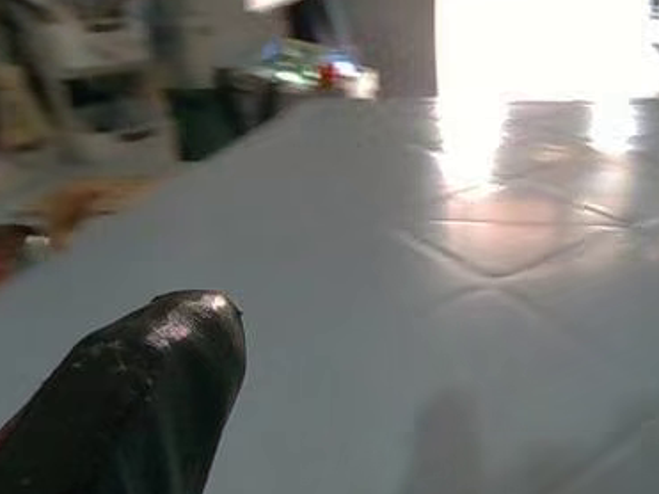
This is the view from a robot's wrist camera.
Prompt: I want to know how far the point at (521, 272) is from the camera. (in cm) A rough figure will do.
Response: 36 cm

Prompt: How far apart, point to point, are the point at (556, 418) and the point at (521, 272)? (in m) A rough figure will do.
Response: 0.13 m

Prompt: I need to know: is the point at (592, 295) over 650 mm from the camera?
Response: No

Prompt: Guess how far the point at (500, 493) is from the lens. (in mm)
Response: 208 mm

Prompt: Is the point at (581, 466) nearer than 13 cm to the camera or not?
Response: No

